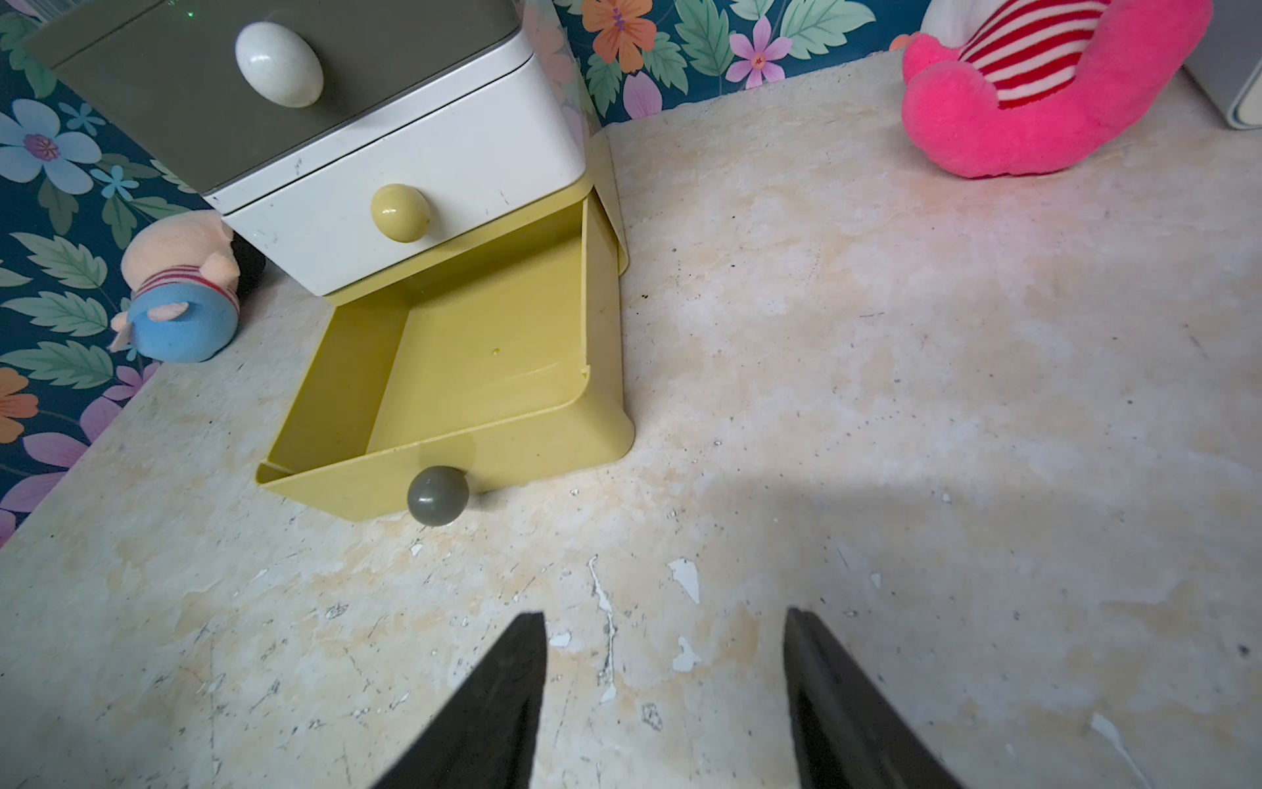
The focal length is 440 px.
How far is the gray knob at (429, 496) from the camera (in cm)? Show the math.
Actual size ≈ 2.9 cm
Edge pixels: (407, 496), (468, 496)
Size in pixels = 468 - 407 = 61 px
Distance from the camera = focal length × actual size / size in pixels = 440 × 2.9 / 61 = 20.9 cm
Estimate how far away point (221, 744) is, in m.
0.229
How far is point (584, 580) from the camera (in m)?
0.213
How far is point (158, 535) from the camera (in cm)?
34.1
